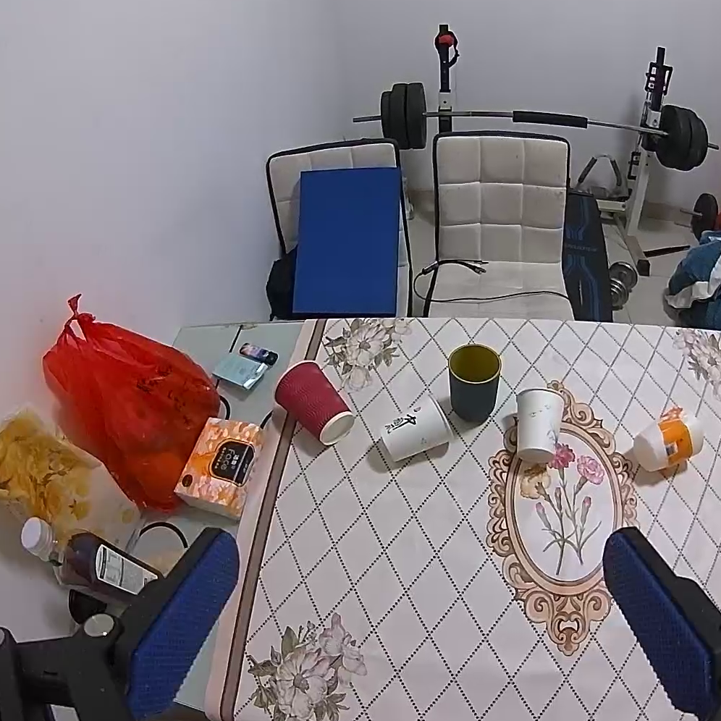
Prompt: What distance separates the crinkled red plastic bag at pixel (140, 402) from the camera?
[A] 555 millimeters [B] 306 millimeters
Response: A

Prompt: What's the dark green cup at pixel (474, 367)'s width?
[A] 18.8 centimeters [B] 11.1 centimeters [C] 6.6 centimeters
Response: C

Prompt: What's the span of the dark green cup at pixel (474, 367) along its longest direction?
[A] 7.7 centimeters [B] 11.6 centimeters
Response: B

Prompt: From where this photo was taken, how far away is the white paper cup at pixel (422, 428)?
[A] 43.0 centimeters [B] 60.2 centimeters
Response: B

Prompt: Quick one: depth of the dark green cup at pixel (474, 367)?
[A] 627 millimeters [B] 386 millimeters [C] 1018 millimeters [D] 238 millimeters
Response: A

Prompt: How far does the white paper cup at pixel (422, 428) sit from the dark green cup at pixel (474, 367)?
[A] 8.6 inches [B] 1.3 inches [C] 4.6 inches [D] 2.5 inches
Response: C

